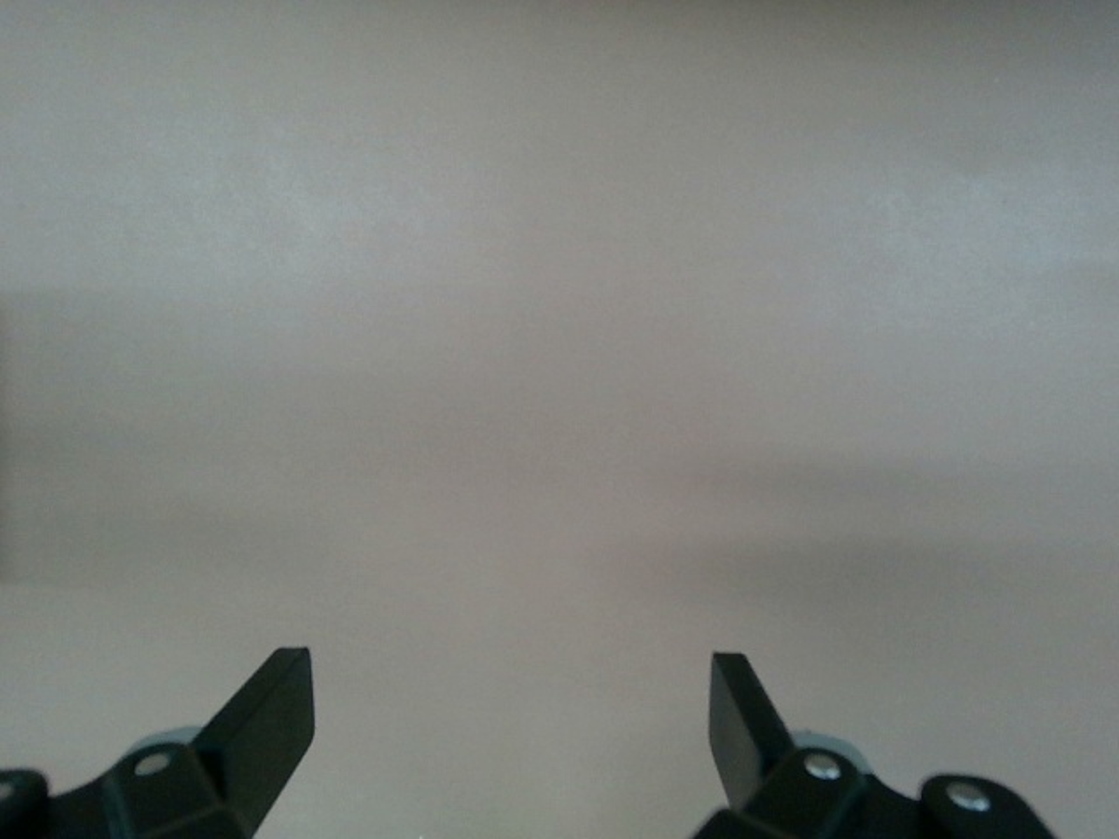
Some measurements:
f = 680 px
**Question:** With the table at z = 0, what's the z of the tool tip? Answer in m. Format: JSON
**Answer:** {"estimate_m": 0.407}

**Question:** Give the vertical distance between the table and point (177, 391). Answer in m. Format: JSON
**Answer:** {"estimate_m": 0.000}

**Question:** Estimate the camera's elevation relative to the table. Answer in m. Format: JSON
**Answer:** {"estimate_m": 0.560}

